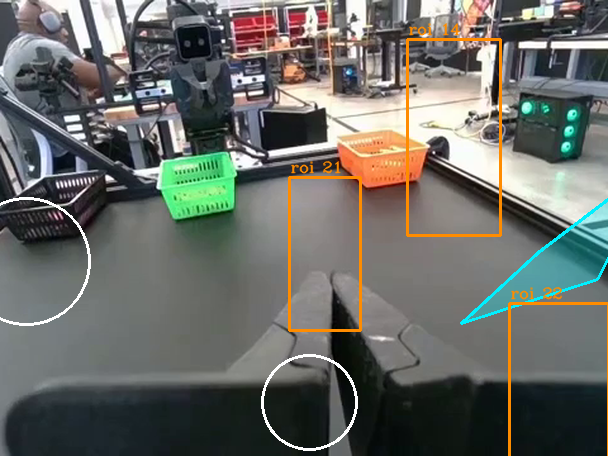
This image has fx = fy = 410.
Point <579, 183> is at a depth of 258.3 cm.
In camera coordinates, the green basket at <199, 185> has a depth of 57.5 cm.
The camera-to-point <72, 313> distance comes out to 40.6 cm.
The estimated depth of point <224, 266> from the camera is 46.8 cm.
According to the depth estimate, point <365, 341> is 7.1 cm from the camera.
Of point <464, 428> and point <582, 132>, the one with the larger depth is point <582, 132>.
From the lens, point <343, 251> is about 47.4 cm away.
